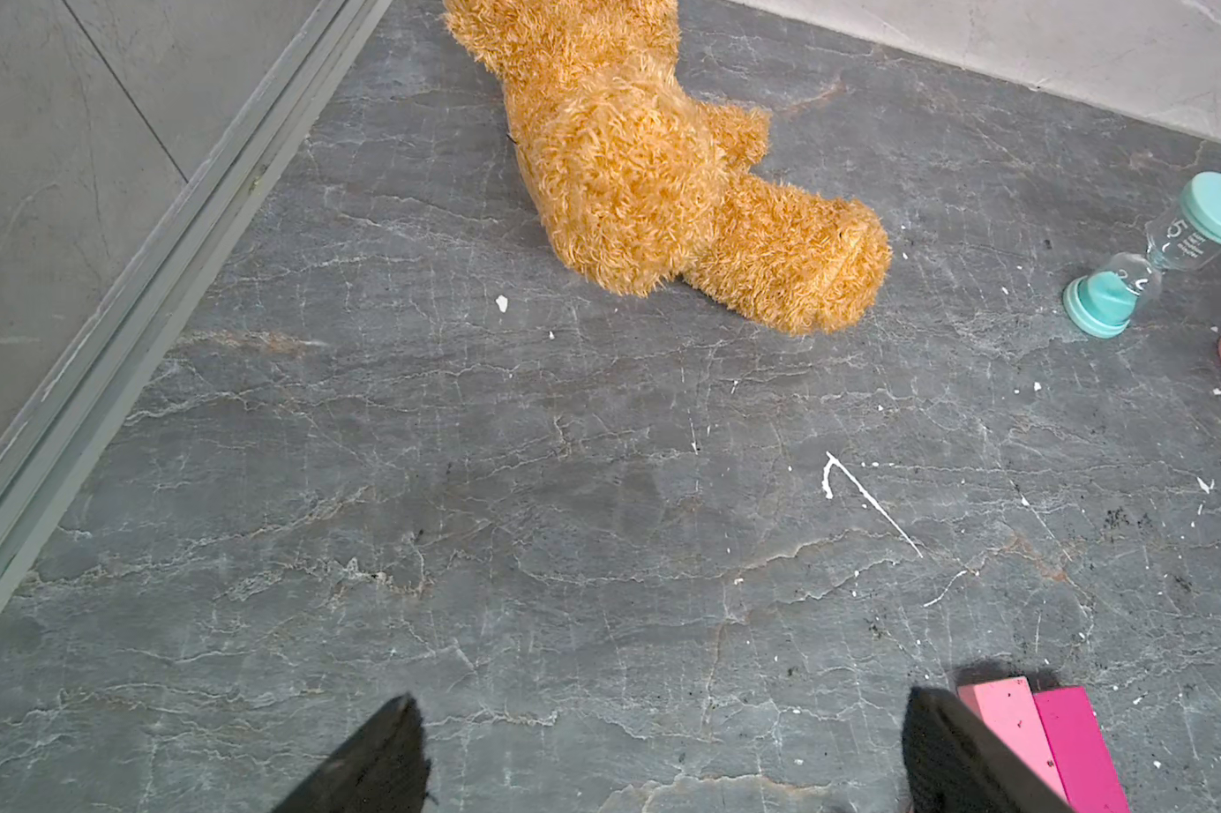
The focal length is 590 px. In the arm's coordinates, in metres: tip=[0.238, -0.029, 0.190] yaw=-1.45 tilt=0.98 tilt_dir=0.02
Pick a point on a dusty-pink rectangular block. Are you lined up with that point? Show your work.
Dusty-pink rectangular block: pixel (1000, 700)
Going straight down, the gripper lands at: (607, 742)
Error right in the picture ≈ 0.177 m
Error up in the picture ≈ 0.016 m
Picture right, in the arm's axes = (cos(yaw), sin(yaw)) = (cos(-1.45), sin(-1.45)) = (0.121, -0.993)
Picture up, in the arm's axes = (-sin(yaw), cos(yaw)) = (0.993, 0.121)
Move = error right * picture right + error up * picture up = 0.177 * (0.121, -0.993) + 0.016 * (0.993, 0.121) = (0.037, -0.174) m
Goal = tip + move = (0.238, -0.029) + (0.037, -0.174) = (0.275, -0.203) m
Distance to move = sqrt(0.037^2 + (-0.174)^2) = 0.178 m
Lined up (within 0.02 m)? 0.178 >= 0.02, so no
